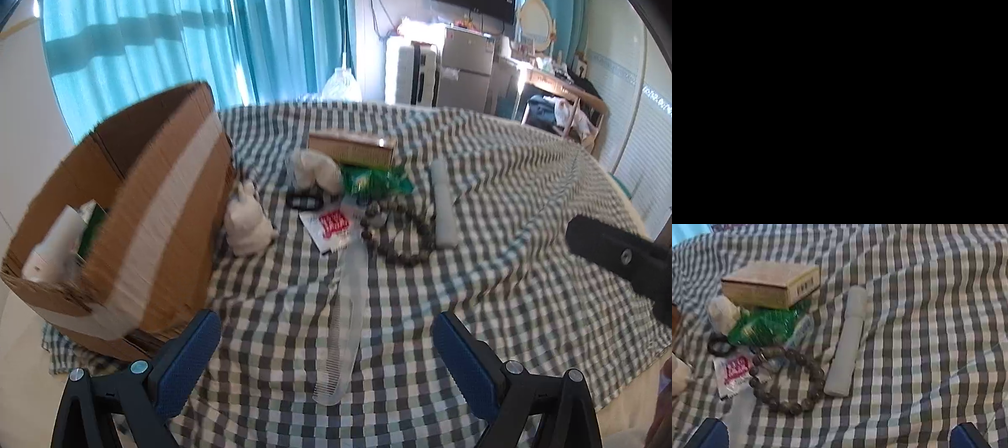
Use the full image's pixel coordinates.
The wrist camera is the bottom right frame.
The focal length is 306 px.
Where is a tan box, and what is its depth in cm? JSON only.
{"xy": [769, 287], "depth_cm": 33.0}
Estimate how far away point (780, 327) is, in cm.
30.9
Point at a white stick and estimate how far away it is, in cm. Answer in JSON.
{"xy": [848, 349], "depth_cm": 30.6}
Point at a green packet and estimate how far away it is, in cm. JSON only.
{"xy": [766, 324], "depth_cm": 31.0}
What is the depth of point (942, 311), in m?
0.319
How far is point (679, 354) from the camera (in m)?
0.376
